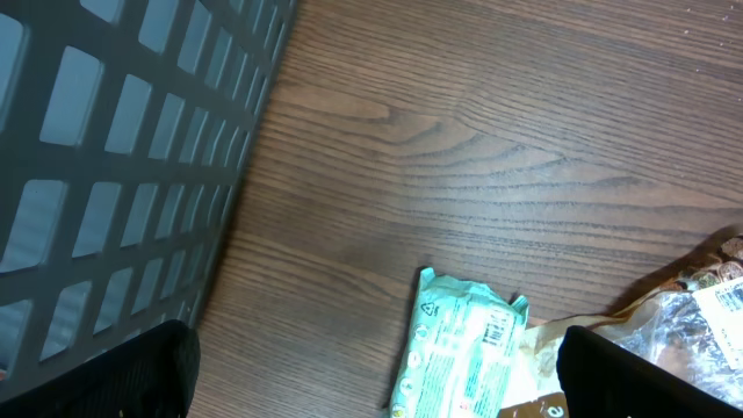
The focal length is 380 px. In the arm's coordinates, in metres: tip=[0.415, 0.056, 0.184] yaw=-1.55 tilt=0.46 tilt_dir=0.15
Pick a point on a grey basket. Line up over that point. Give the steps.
Grey basket: pixel (137, 77)
Spot straight below the gripper: (387, 255)
Offset right in the picture ≈ -0.077 m
Offset up in the picture ≈ 0.076 m
Picture right, in the arm's axes = (cos(yaw), sin(yaw)) = (cos(-1.55), sin(-1.55)) = (0.021, -1.000)
Picture up, in the arm's axes = (-sin(yaw), cos(yaw)) = (1.000, 0.021)
Move = offset right × picture right + offset up × picture up = -0.077 × (0.021, -1.000) + 0.076 × (1.000, 0.021) = (0.074, 0.079) m
New position = tip + move = (0.415, 0.056) + (0.074, 0.079) = (0.489, 0.135) m
Length of the move = √(0.074² + 0.079²) = 0.108 m
Already lined up (within 0.02 m)? 0.108 ≥ 0.02, so no
